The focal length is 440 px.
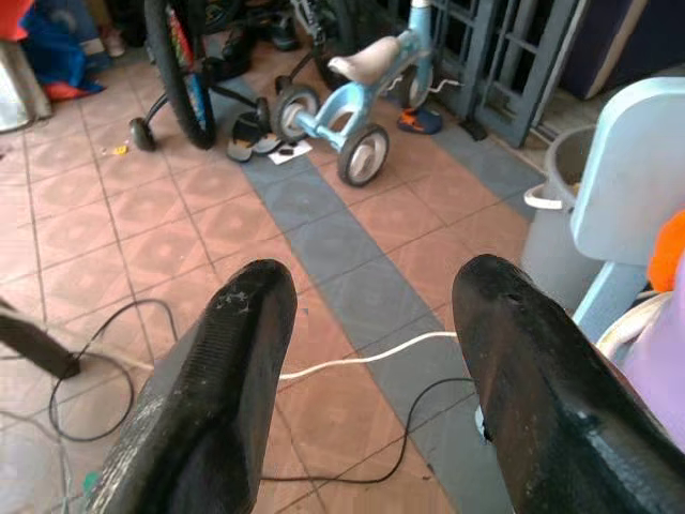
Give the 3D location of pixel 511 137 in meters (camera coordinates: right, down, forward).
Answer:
(0.492, -0.352, 1.277)

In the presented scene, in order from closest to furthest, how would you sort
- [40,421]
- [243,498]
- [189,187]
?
[243,498], [40,421], [189,187]

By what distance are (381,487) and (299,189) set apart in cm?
77.9

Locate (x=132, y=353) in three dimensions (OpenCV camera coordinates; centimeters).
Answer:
(-46.0, 21.0, 93.9)

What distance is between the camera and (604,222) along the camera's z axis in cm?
43.4

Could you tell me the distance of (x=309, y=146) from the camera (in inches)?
52.60

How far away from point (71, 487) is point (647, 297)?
0.961 meters

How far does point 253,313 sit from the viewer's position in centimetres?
7.0

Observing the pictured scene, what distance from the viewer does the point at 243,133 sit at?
1.328 metres

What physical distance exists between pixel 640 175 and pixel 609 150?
3.9 centimetres

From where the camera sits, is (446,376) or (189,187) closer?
(446,376)

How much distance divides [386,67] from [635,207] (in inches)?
36.43

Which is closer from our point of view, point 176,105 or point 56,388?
point 56,388

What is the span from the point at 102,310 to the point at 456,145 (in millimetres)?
1064

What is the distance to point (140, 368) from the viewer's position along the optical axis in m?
0.919

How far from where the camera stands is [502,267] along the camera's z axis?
0.084 m

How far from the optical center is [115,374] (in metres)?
0.911

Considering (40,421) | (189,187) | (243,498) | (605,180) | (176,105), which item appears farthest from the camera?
(189,187)

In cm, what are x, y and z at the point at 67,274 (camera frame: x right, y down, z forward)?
(-68.2, 4.4, 106.8)

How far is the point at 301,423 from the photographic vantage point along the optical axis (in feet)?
2.775

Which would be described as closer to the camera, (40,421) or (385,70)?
(40,421)

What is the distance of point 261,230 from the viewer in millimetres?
1138

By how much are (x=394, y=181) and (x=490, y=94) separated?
417mm
